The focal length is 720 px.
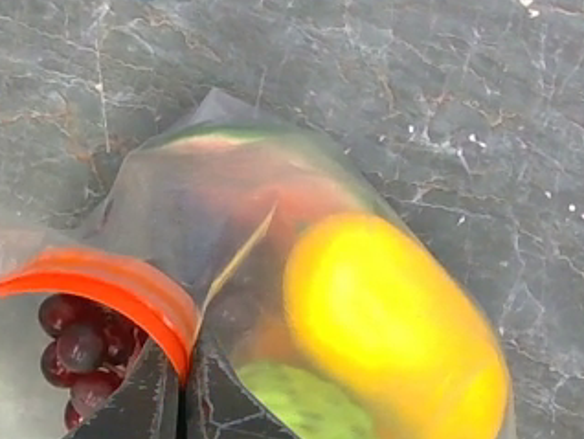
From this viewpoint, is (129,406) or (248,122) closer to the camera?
(129,406)

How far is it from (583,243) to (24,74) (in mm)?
302

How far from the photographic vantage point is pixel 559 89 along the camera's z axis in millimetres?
393

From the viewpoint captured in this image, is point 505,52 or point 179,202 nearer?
point 179,202

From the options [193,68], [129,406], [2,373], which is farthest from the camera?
[193,68]

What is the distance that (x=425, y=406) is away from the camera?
269 mm

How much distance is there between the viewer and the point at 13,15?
37.6 cm

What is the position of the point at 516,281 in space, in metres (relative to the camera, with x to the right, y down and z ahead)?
(0.111, 0.032, 0.376)

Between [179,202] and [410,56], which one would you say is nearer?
[179,202]

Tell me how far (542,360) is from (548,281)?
0.039m

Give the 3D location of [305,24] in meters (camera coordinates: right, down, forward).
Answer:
(0.006, -0.102, 0.388)

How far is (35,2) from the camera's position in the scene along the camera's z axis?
0.379 m

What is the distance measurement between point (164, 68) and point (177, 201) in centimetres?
7.5

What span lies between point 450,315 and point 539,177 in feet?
0.440

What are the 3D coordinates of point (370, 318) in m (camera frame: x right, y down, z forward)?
(0.028, 0.036, 0.265)

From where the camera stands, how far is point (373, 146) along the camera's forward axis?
381 mm

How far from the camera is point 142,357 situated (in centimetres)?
12.2

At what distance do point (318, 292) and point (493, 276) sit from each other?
0.466ft

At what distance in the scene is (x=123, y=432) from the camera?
0.285 feet

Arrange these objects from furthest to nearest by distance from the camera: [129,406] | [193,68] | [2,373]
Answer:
1. [193,68]
2. [2,373]
3. [129,406]

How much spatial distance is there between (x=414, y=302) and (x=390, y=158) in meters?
0.125

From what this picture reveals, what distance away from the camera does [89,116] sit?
372mm

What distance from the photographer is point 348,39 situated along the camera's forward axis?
1.274 feet
